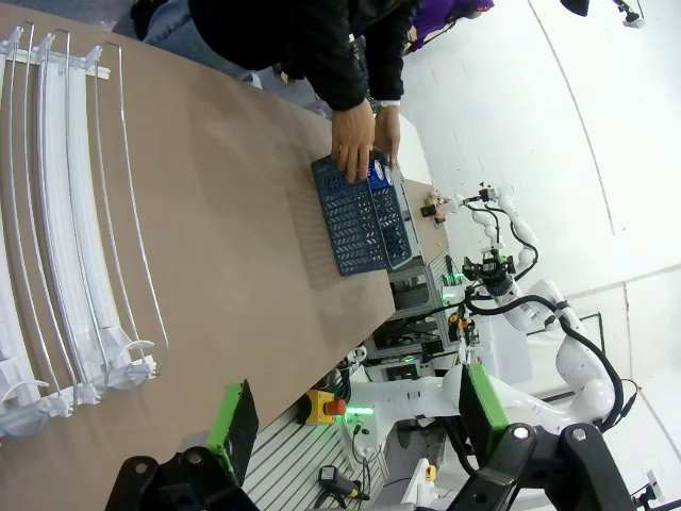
Q: Which one's nearer, pixel <263, 490> or pixel <434, 343>?
A: pixel <263, 490>
Q: Which is closer: pixel <375, 302>, pixel <344, 154>?
A: pixel <344, 154>
Q: Which of pixel <636, 324> and pixel <296, 307> is at the front, depth-wise?
A: pixel <296, 307>
Q: From pixel <296, 307>, how far is pixel <344, 154>? No need to be exact.
A: about 304 millimeters
Q: Could you estimate how far pixel <451, 398> is from the camera? No need to be exact.
A: about 899 millimeters
Q: For the log: distance between pixel <451, 398> and pixel <434, 343>? No need to be exact.
A: about 1875 millimeters
Q: Give the 3D distance separating pixel <263, 490> and pixel <375, 302>. No need to be exact.
A: about 562 millimeters
